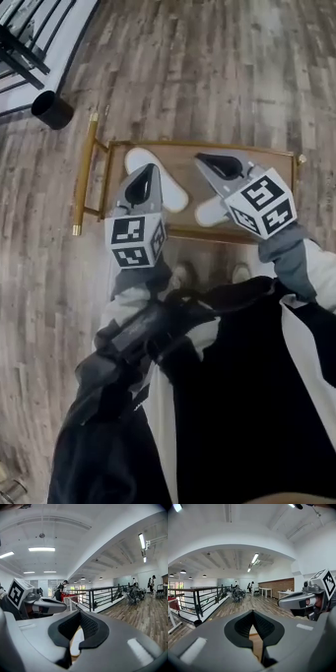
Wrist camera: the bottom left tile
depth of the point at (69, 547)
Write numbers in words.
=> Two hundred forty-six centimetres
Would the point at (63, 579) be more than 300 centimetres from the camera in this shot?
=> Yep
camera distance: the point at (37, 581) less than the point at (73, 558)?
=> Nope
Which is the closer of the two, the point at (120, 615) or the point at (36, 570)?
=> The point at (120, 615)
